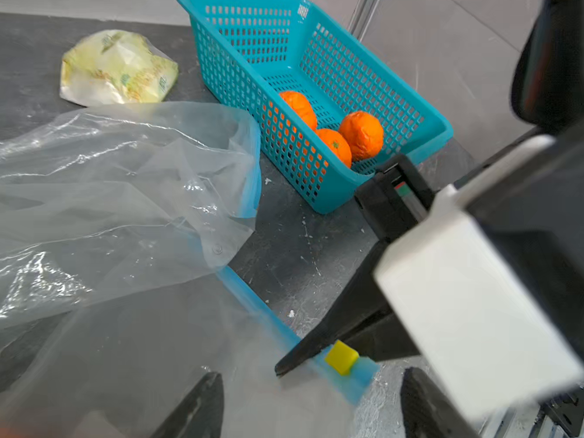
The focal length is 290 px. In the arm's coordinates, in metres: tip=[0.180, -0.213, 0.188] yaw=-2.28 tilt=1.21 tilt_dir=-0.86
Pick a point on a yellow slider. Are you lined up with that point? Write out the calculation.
Yellow slider: at (340, 356)
Spot straight below the gripper: (313, 391)
Offset right in the picture ≈ 0.015 m
Offset up in the picture ≈ 0.014 m
Picture right, in the arm's axes = (cos(yaw), sin(yaw)) = (cos(-2.28), sin(-2.28)) = (-0.651, -0.759)
Picture up, in the arm's axes = (-sin(yaw), cos(yaw)) = (0.759, -0.651)
Move = offset right * picture right + offset up * picture up = 0.015 * (-0.651, -0.759) + 0.014 * (0.759, -0.651) = (0.001, -0.020) m
New position = tip + move = (0.180, -0.213) + (0.001, -0.020) = (0.181, -0.233) m
Distance to move = sqrt(0.001^2 + (-0.020)^2) = 0.02002 m
Lined up (within 0.02 m)? 0.02002 >= 0.02, so no
